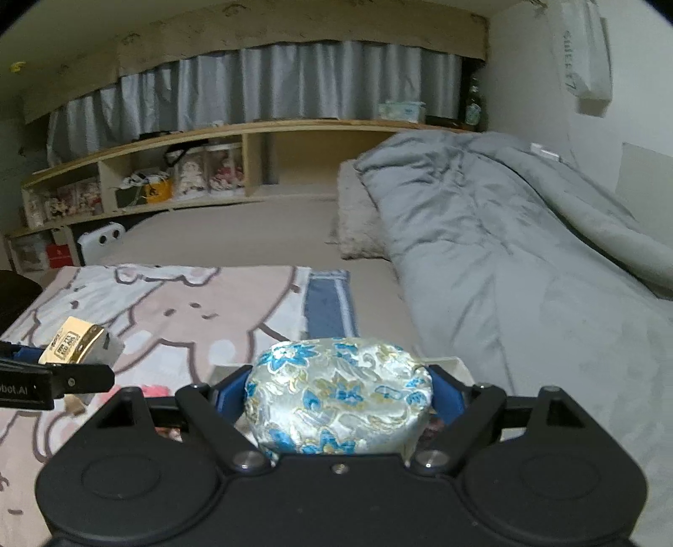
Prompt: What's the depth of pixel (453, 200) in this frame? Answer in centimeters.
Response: 64.1 cm

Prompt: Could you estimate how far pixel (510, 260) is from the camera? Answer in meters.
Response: 0.443 m

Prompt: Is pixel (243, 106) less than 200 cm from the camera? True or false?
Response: True

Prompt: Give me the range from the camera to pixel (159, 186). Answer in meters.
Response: 1.120 m

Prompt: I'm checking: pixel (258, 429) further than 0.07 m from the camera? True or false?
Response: True

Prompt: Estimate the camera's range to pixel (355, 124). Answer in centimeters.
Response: 99.2 cm

